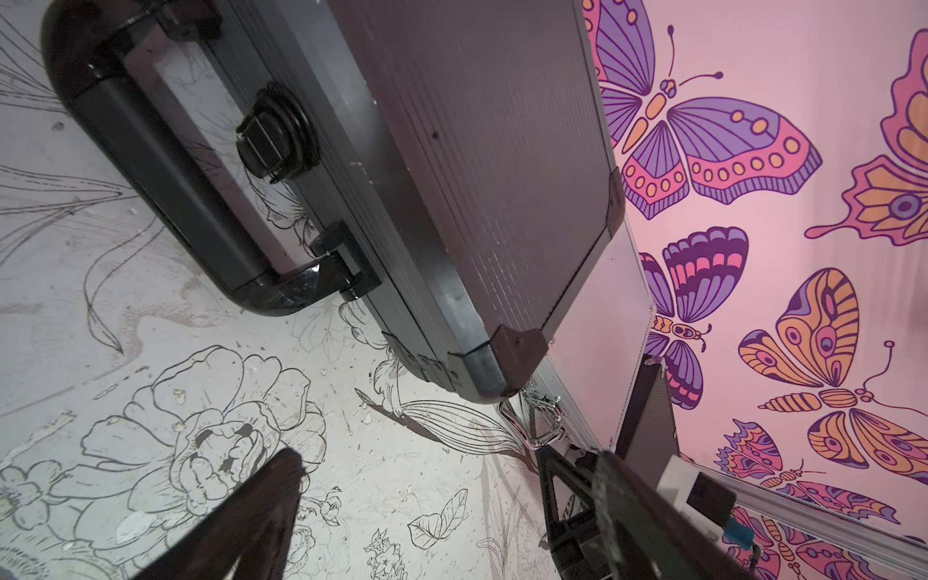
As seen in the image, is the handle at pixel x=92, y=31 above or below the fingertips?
above
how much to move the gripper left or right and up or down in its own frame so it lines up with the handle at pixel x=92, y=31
left: 13.2 centimetres and up: 11.2 centimetres
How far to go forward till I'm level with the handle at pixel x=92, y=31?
around 8.4 centimetres
